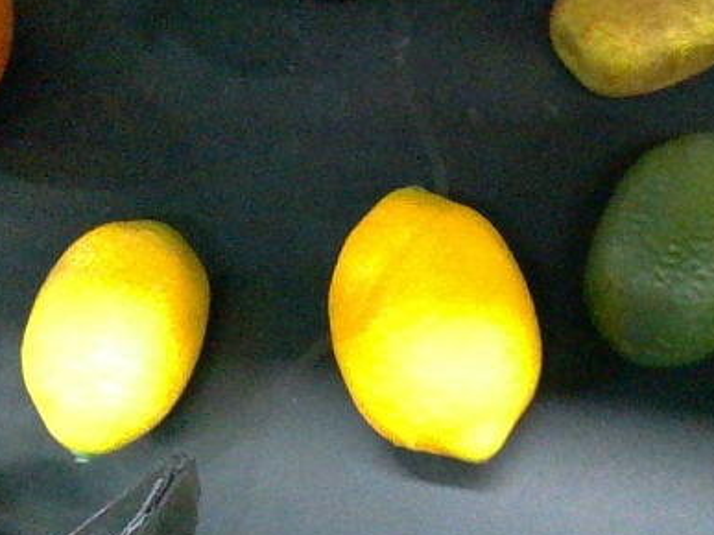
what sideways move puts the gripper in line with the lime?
right 0.07 m
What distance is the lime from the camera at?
0.21 m
